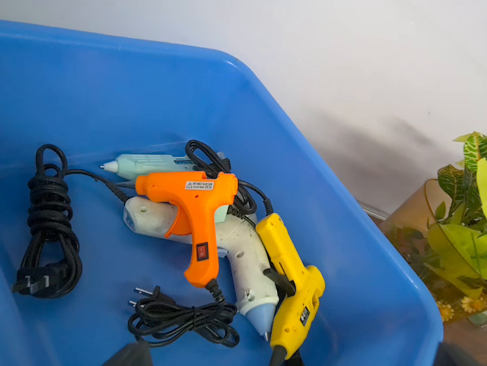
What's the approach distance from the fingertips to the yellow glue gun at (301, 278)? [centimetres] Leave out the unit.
18.4
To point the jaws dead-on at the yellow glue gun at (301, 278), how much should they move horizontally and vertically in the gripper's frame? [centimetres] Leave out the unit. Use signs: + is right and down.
1.7, 14.9
